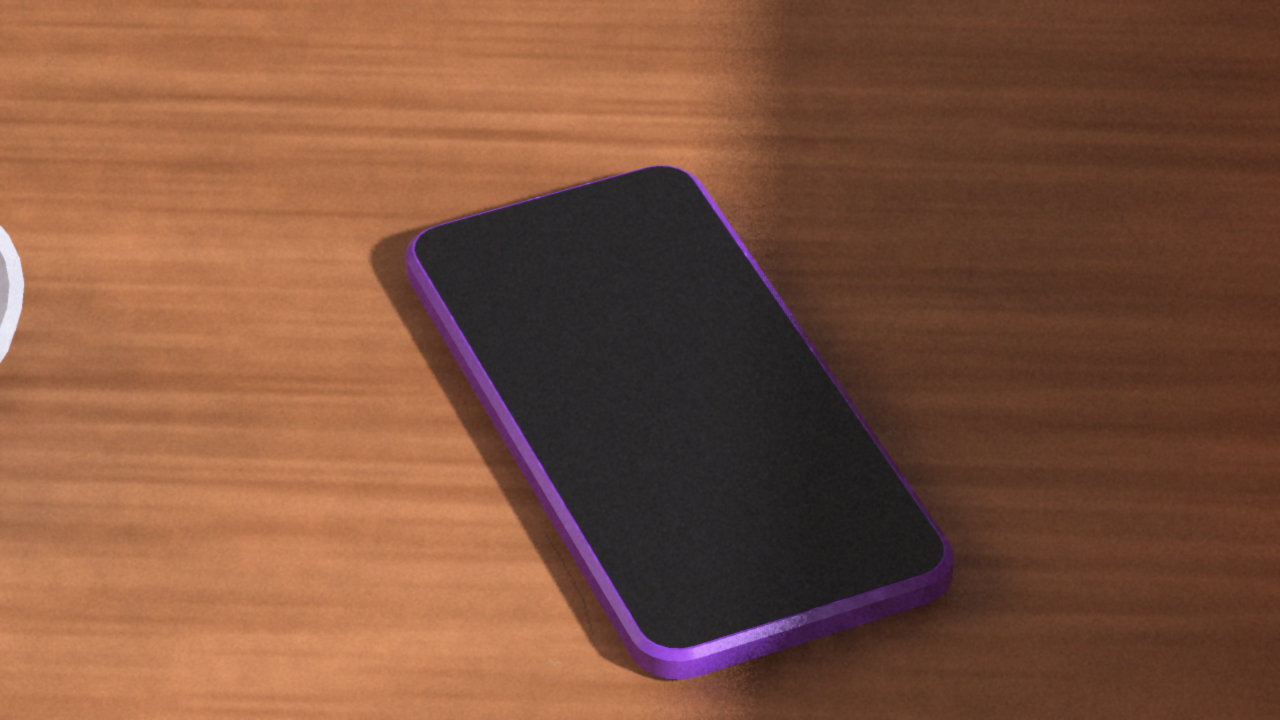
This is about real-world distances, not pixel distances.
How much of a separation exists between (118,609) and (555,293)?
12.1 cm

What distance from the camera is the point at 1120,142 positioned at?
942 mm

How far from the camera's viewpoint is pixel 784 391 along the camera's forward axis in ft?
2.854

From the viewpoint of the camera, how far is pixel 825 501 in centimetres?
84.5

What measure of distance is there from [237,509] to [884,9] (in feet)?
0.708

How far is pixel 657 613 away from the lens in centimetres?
82.3

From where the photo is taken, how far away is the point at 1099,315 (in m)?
0.899

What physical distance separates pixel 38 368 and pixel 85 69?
102 millimetres

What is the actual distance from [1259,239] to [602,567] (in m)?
0.178

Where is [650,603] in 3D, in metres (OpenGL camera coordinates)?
(0.002, -0.047, -0.825)

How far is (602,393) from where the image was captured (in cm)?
87.0

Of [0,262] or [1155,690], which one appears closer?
[1155,690]

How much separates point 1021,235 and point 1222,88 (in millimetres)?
71

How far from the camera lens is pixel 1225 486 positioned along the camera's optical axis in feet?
2.820

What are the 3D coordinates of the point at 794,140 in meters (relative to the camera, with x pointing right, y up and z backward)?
(0.034, 0.049, -0.944)

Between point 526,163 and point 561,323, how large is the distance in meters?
0.064

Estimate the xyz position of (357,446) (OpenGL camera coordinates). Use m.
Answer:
(-0.058, -0.018, -0.871)

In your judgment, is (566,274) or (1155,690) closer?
(1155,690)

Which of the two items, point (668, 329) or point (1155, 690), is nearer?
point (1155, 690)

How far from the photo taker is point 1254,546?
846 mm

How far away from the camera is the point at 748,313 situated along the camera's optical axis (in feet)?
2.914
